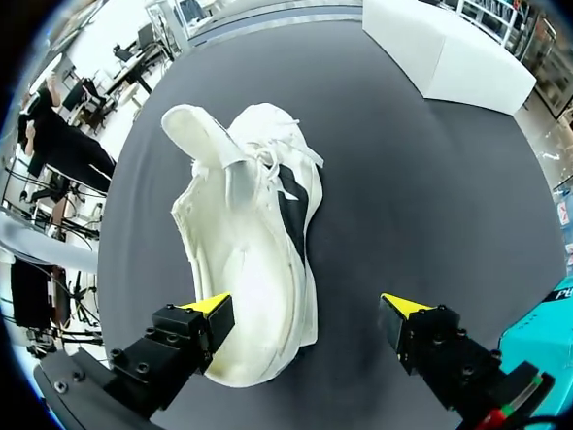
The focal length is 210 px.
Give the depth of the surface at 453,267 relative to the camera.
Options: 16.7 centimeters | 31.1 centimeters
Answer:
16.7 centimeters
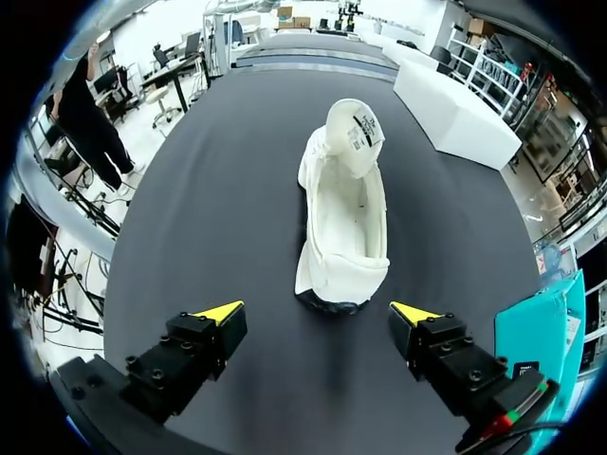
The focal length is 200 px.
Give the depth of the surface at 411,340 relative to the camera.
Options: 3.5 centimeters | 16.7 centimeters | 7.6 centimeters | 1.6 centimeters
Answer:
7.6 centimeters
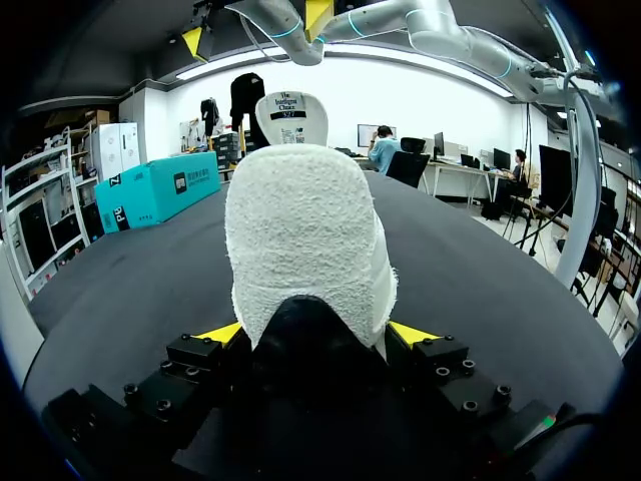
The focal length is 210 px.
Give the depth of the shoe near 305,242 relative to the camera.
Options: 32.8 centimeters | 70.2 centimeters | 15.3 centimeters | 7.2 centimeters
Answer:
7.2 centimeters
